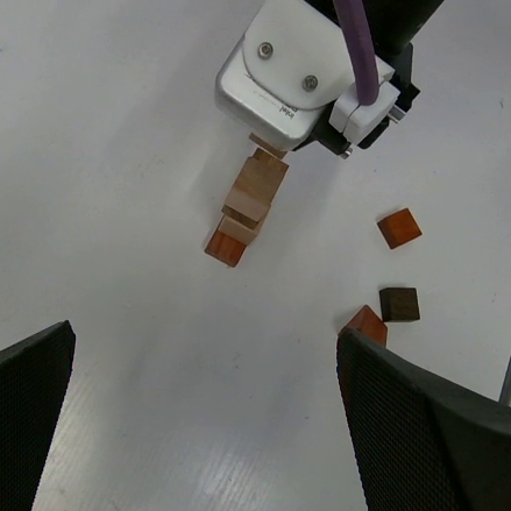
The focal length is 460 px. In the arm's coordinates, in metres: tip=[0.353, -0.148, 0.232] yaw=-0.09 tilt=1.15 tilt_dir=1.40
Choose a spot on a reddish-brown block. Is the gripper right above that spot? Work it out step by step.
Reddish-brown block: at (224, 247)
Going straight down, the gripper lands at: (163, 374)
Offset right in the image ≈ 0.046 m
Offset up in the image ≈ 0.106 m
Image right, in the arm's axes = (cos(yaw), sin(yaw)) = (cos(-0.09), sin(-0.09)) = (0.996, -0.090)
Image up, in the arm's axes = (-sin(yaw), cos(yaw)) = (0.090, 0.996)
Move = offset right × image right + offset up × image up = 0.046 × (0.996, -0.090) + 0.106 × (0.090, 0.996) = (0.055, 0.101) m
New position = tip + move = (0.353, -0.148) + (0.055, 0.101) = (0.408, -0.047) m
Length of the move = √(0.055² + 0.101²) = 0.115 m
Lined up (within 0.02 m)? 0.115 ≥ 0.02, so no
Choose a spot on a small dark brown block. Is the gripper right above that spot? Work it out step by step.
Small dark brown block: at (399, 303)
Going straight down, the gripper lands at: (163, 374)
Offset right in the image ≈ 0.206 m
Offset up in the image ≈ 0.067 m
Image right, in the arm's axes = (cos(yaw), sin(yaw)) = (cos(-0.09), sin(-0.09)) = (0.996, -0.090)
Image up, in the arm's axes = (-sin(yaw), cos(yaw)) = (0.090, 0.996)
Move = offset right × image right + offset up × image up = 0.206 × (0.996, -0.090) + 0.067 × (0.090, 0.996) = (0.211, 0.048) m
New position = tip + move = (0.353, -0.148) + (0.211, 0.048) = (0.564, -0.100) m
Length of the move = √(0.211² + 0.048²) = 0.216 m
Lined up (within 0.02 m)? 0.216 ≥ 0.02, so no
